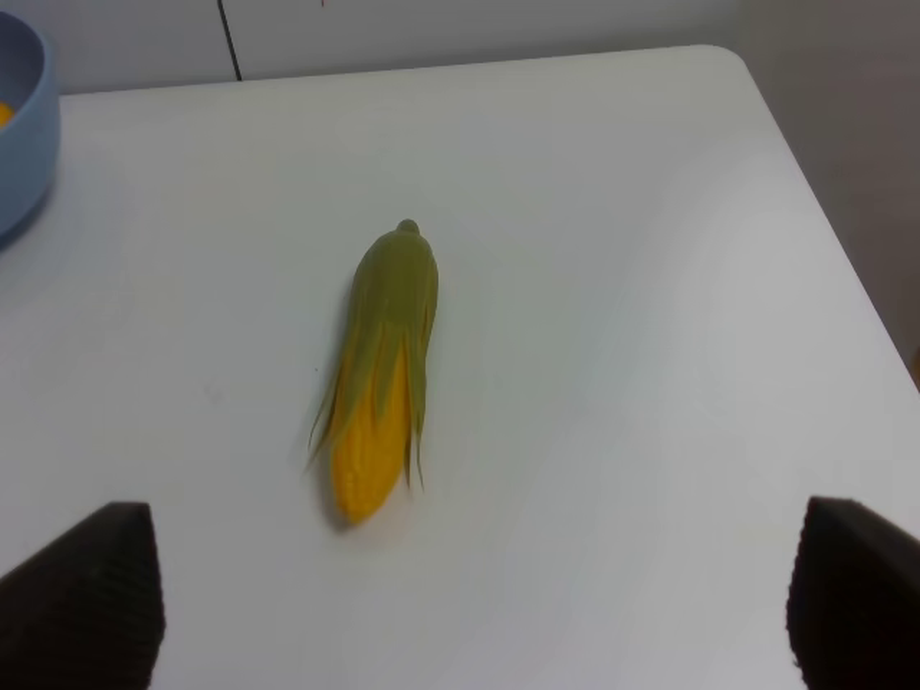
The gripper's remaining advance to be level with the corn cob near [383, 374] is twelve inches.
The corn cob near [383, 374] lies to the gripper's left.
